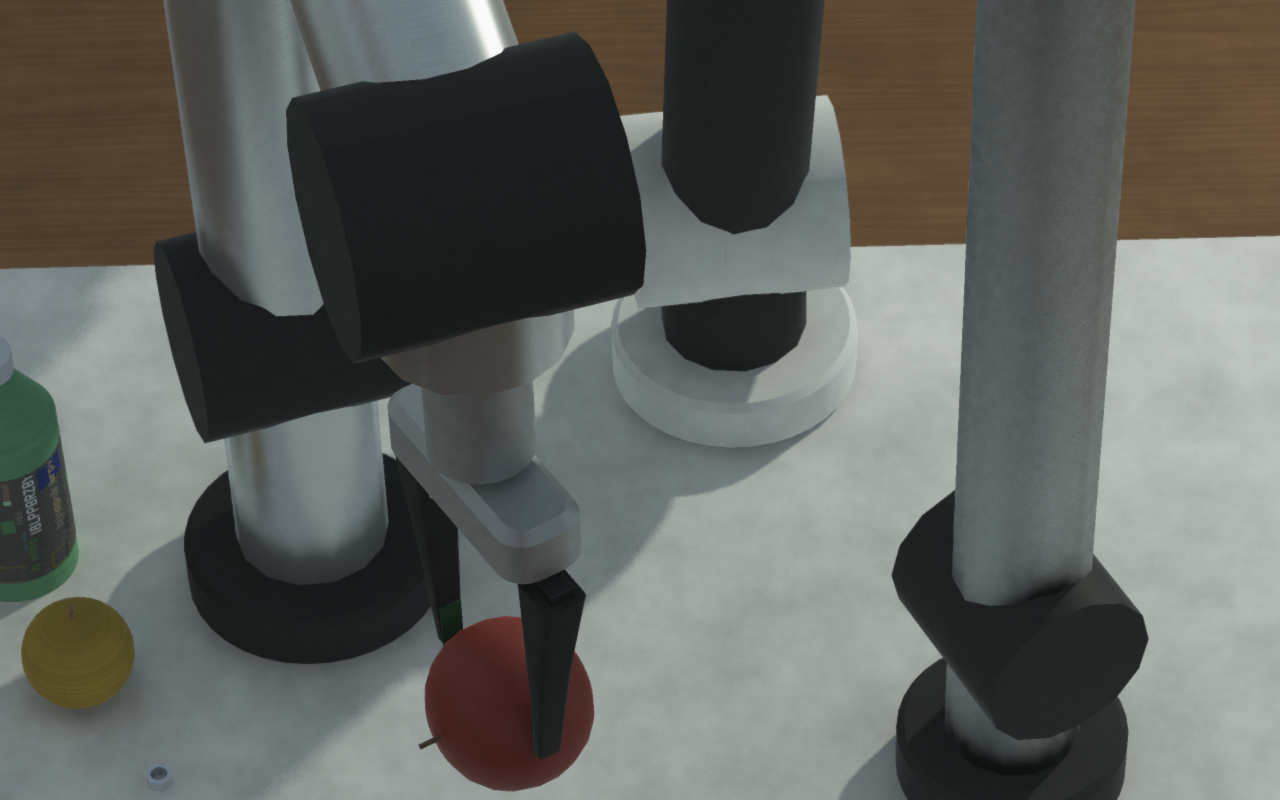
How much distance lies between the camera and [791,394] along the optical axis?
2509 millimetres

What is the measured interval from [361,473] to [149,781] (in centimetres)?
19.6

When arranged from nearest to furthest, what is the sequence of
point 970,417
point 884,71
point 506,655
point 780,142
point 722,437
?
point 506,655 < point 970,417 < point 780,142 < point 722,437 < point 884,71

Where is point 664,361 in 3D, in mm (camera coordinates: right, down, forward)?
(14, -22, 2529)

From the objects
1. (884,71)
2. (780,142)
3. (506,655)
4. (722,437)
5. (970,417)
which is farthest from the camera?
(884,71)

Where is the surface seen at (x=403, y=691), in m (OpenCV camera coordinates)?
(-0.127, 0.156, 2.407)

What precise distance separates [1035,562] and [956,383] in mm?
375

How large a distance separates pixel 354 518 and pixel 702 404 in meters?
0.227

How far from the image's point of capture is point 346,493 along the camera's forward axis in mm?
2377

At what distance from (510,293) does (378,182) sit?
71 millimetres

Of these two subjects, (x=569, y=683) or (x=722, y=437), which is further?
(x=722, y=437)

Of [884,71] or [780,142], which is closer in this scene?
[780,142]

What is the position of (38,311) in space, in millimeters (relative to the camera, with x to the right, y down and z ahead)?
(-350, -52, 2619)

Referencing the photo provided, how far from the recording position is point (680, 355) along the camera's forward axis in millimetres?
2532

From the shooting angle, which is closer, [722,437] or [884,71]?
[722,437]

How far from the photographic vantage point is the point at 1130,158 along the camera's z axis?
362.4cm

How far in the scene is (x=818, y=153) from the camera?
2.440 metres

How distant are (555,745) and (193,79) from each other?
42.8 centimetres

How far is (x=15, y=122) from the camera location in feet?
12.090

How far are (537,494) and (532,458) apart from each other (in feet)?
0.074

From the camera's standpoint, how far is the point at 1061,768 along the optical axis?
7.592 ft

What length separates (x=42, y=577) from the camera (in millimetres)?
2452

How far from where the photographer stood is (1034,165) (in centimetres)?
201.2
